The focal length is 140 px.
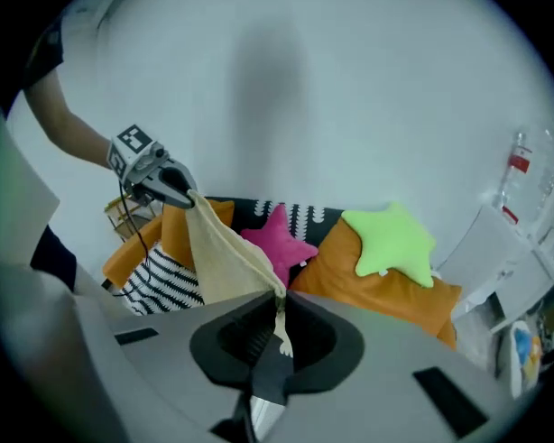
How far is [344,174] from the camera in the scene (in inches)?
19.80

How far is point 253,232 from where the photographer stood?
2.102 ft

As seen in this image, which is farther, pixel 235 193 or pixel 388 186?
pixel 235 193

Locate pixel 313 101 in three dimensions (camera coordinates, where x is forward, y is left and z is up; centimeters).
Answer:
(38.2, -12.7, 42.8)

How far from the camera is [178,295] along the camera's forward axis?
1.859 ft

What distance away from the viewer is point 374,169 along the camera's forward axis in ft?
1.48

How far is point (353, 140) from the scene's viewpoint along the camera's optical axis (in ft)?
1.38

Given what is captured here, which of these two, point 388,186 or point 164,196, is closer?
point 164,196

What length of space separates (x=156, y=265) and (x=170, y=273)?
163 mm

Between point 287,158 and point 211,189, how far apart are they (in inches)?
18.85

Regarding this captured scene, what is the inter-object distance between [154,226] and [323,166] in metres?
1.13

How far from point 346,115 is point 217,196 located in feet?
2.41

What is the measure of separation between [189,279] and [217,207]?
1.392ft

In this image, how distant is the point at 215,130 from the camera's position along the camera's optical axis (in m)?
0.53

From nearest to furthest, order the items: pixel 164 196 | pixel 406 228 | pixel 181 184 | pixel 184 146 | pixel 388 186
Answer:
pixel 164 196 → pixel 181 184 → pixel 406 228 → pixel 388 186 → pixel 184 146

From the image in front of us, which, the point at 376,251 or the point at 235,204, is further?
the point at 235,204

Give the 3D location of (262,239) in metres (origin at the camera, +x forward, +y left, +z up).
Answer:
(0.591, 0.066, -0.080)

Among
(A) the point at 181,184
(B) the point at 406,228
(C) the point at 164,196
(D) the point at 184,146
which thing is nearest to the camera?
(C) the point at 164,196

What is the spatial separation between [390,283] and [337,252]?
226 mm

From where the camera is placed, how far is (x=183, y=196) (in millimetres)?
222

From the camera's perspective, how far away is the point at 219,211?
0.61m

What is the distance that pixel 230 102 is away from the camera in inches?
17.56

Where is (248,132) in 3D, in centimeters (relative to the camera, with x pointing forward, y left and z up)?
(50.8, 12.1, 37.6)
